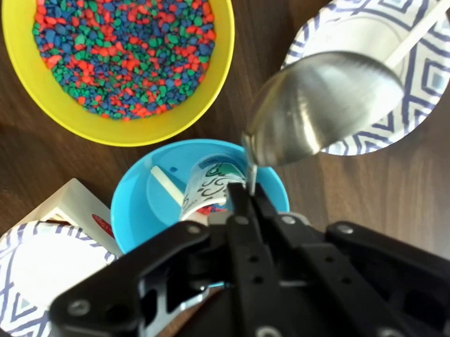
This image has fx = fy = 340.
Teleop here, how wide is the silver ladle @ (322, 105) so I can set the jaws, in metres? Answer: About 0.035 m.
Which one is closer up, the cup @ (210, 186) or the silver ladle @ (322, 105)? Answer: The silver ladle.
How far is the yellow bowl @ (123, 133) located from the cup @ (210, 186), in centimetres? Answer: About 9.2 cm.
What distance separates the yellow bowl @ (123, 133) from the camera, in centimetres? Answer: About 30.9 cm.
